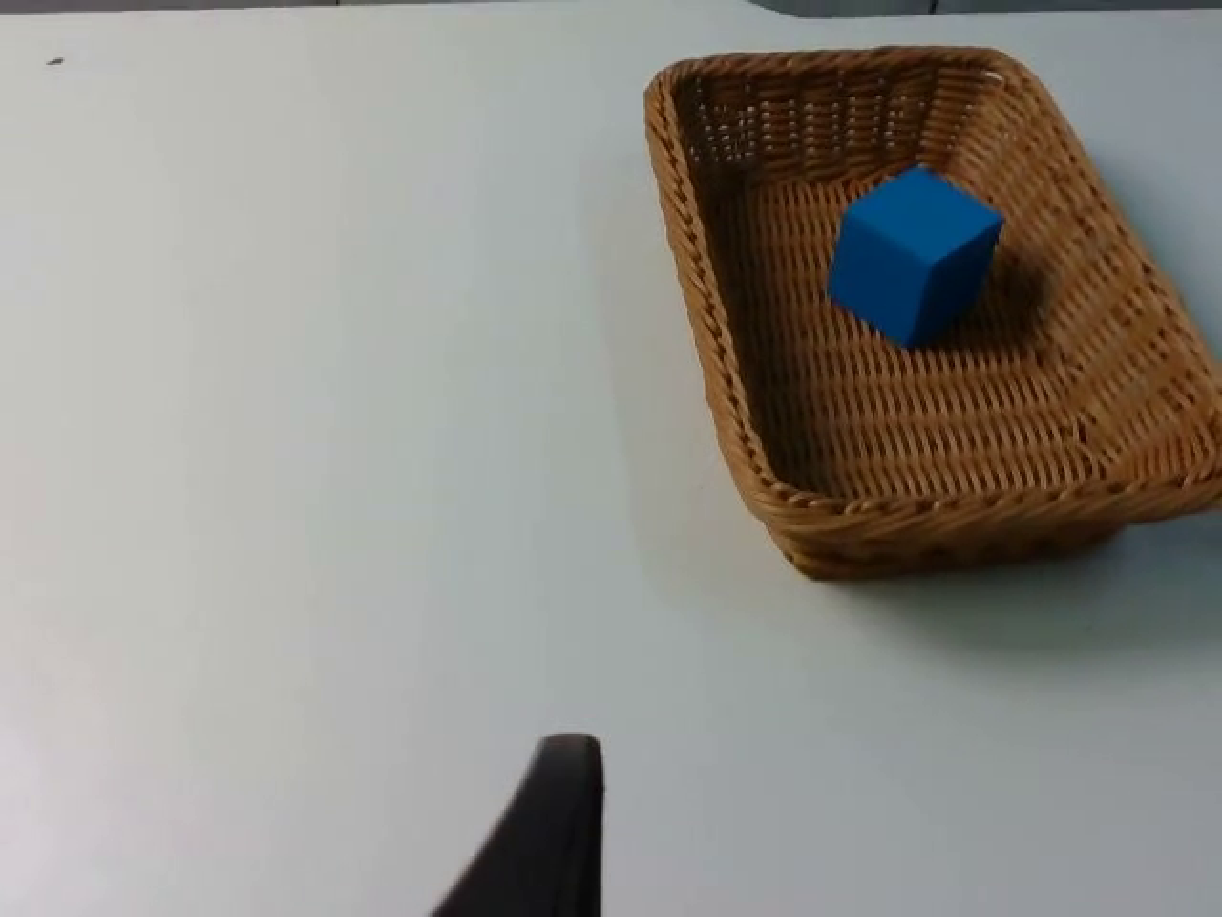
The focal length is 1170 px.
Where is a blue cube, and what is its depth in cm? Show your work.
Location: (915, 255)
Endpoints: (867, 324), (954, 185)
Apparent size = sqrt((954 - 867)^2 + (324 - 185)^2) = 164 px
Real size ≈ 7.2 cm
Depth = focal length * real size / apparent size = 1170 * 7.2 / 164 = 51.4 cm
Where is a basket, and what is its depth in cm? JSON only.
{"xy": [707, 365], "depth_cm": 46.7}
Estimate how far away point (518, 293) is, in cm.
58.3
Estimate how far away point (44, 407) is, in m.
0.53
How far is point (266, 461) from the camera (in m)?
0.51
